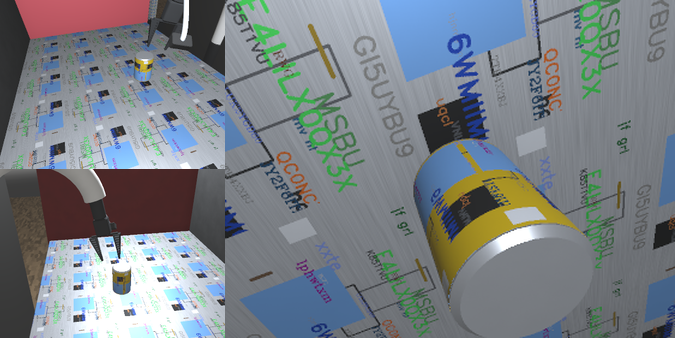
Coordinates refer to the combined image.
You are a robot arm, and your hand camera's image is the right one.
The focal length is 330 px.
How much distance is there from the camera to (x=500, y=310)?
155 mm

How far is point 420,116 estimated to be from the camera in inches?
8.65

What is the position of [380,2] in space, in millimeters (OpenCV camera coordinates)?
(-38, -87, 188)

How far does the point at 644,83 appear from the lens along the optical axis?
0.25 meters

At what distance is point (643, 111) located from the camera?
0.867 ft

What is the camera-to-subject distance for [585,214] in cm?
29.7

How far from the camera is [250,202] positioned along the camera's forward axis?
21.3 centimetres

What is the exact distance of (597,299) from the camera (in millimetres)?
359

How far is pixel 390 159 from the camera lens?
0.23 m

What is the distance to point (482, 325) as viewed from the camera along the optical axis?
6.18 inches

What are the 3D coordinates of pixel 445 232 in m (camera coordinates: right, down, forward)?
(-0.003, 0.033, 0.166)

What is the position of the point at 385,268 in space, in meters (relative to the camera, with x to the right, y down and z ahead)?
(-0.055, 0.083, 0.266)
